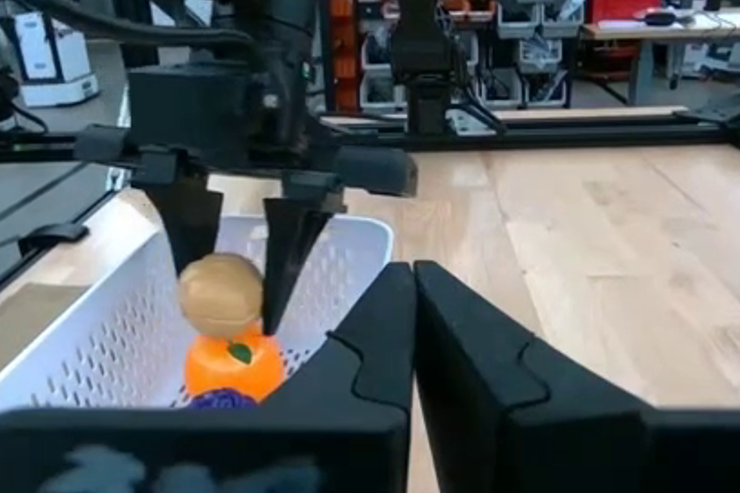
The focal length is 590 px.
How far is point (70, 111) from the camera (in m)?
3.583
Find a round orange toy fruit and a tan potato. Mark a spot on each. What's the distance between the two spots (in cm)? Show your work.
Round orange toy fruit: at (237, 364), depth ≈ 29.8 cm
Tan potato: at (222, 282), depth ≈ 28.8 cm
Difference in the image plane ≈ 4.4 cm
Depth difference = 29.8 - 28.8 = 1.0 cm
Total distance = √(difference in the image plane² + depth difference²) = √(4.4² + 1.0²) = 4.5 cm
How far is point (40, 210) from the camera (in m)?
2.762
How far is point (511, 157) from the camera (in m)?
0.695
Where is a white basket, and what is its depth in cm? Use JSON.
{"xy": [104, 361], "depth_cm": 29.9}
